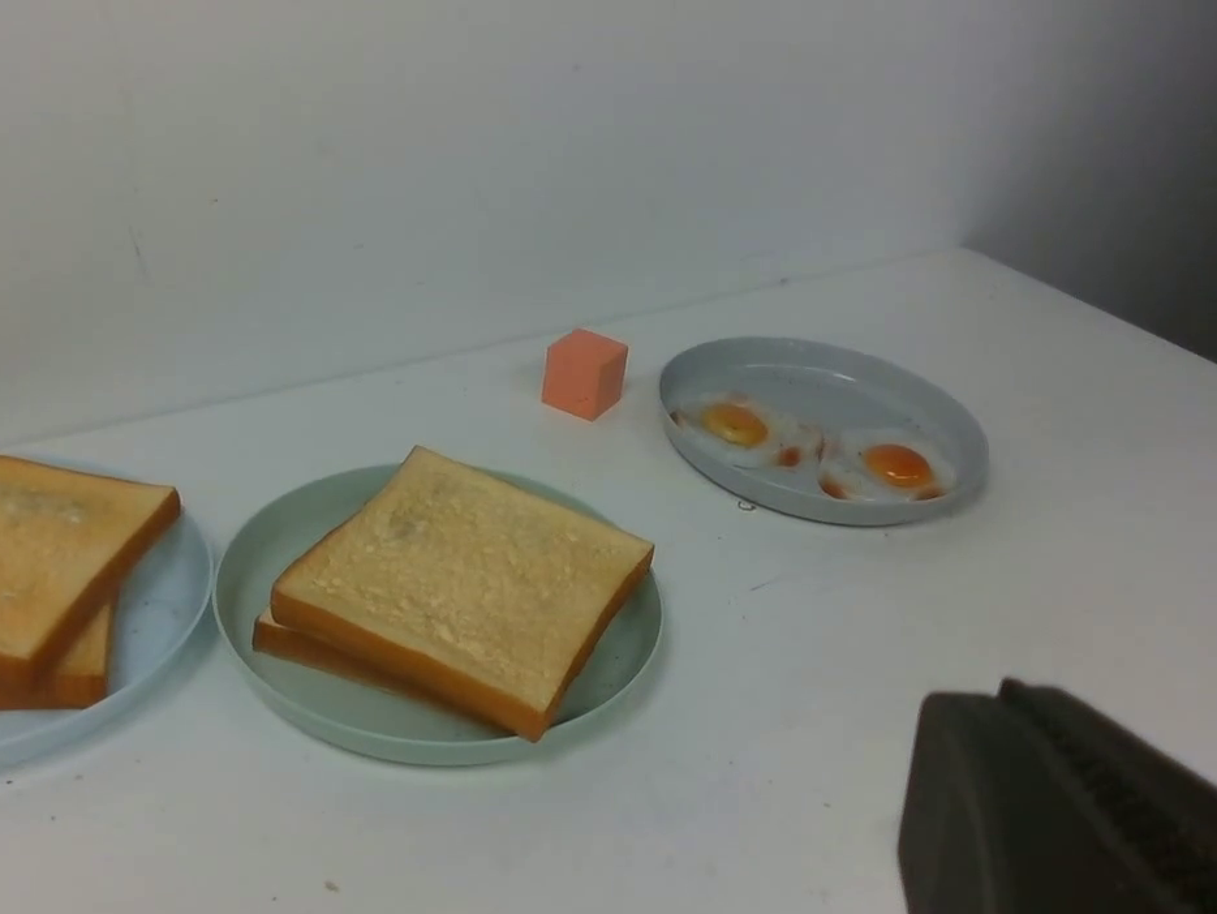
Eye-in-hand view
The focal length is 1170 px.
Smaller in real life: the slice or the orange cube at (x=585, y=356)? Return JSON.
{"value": "orange cube"}
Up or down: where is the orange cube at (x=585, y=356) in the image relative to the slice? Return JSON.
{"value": "up"}
